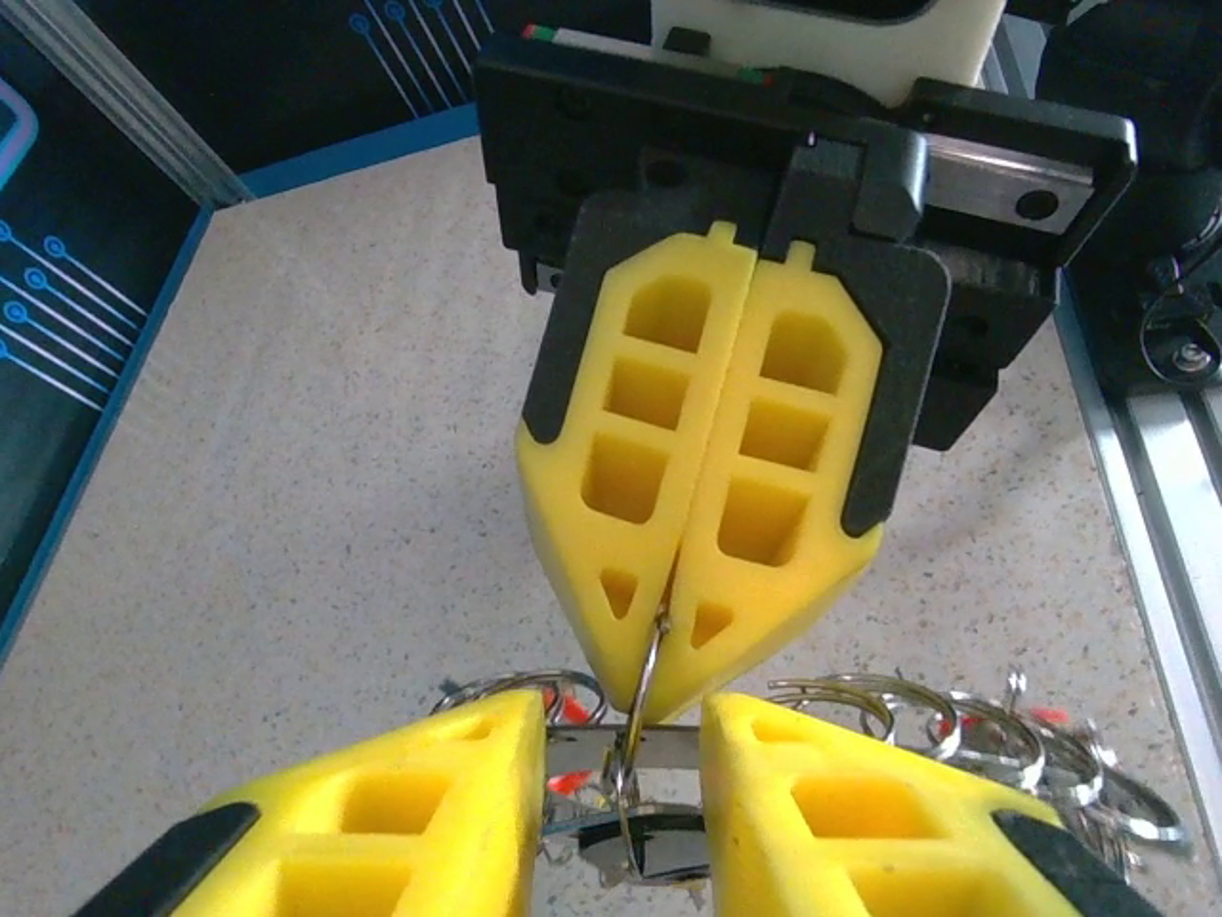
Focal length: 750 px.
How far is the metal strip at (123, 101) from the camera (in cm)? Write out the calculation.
Actual span ≈ 5.3 cm
Endpoints: (107, 118), (146, 78)
Span in the image = √((146 - 107)² + (118 - 78)²) = 56 px
Distance from the camera = focal length · actual span / span in the image = 750 · 5.3 / 56 = 71.0 cm
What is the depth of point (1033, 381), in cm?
37.2
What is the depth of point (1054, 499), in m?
0.34
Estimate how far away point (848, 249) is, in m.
0.10
